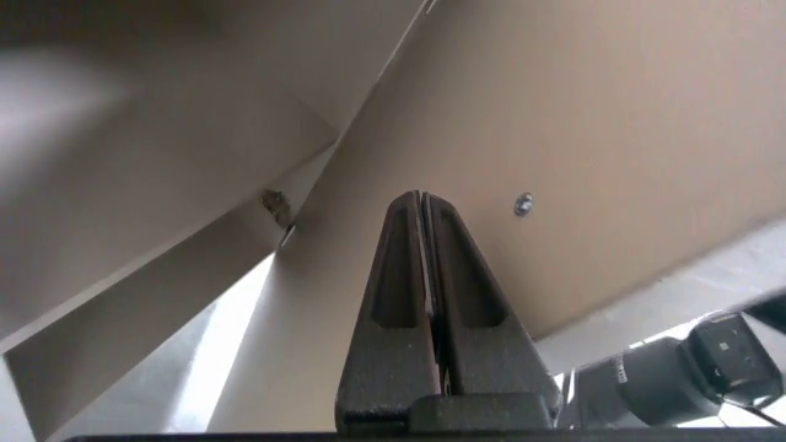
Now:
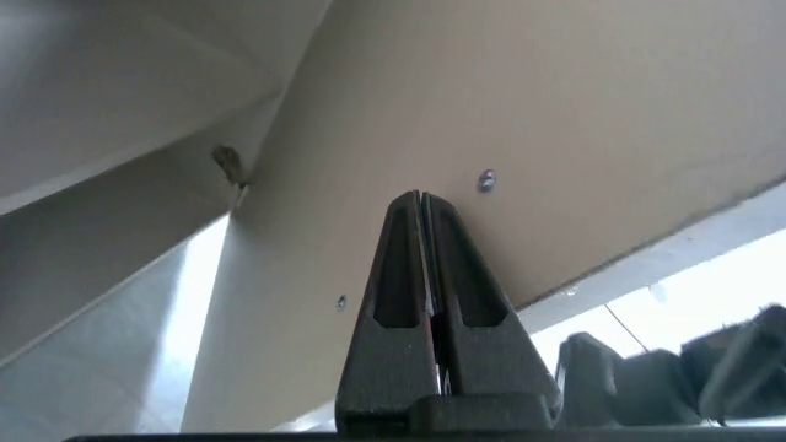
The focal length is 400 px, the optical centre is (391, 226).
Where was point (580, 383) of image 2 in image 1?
[650, 417]
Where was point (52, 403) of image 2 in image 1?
out of view
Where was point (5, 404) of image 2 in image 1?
out of view
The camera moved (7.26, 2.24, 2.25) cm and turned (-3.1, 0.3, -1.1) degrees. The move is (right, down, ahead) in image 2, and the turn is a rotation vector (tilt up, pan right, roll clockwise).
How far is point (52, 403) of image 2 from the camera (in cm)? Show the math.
Same point in image 1: out of view, so can't triangulate
Depth by eye ≈ 50.6 cm
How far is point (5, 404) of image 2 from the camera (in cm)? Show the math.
Same point in image 1: out of view, so can't triangulate
Depth by eye ≈ 48.1 cm
